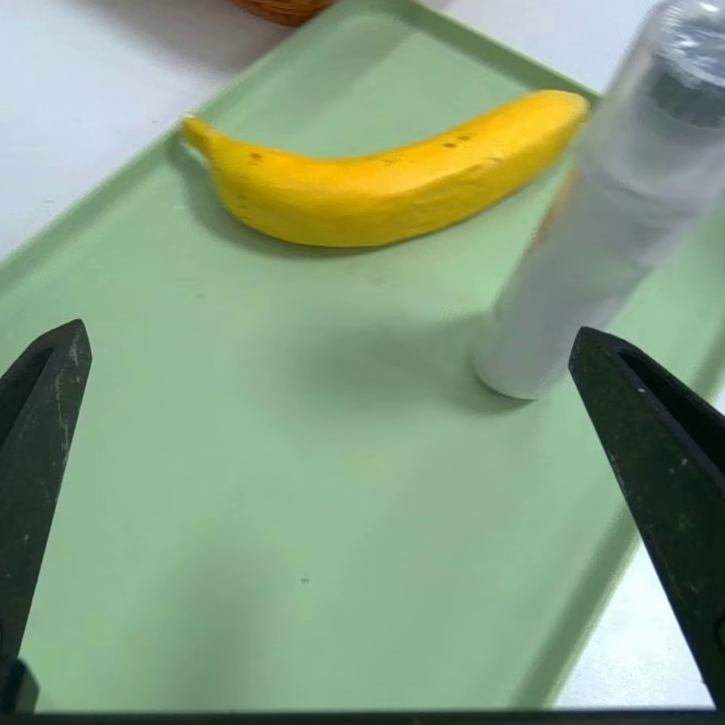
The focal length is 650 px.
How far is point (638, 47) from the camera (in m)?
0.16
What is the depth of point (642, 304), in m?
0.29
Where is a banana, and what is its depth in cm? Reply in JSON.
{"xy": [372, 199], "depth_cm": 27.6}
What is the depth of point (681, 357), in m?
0.28
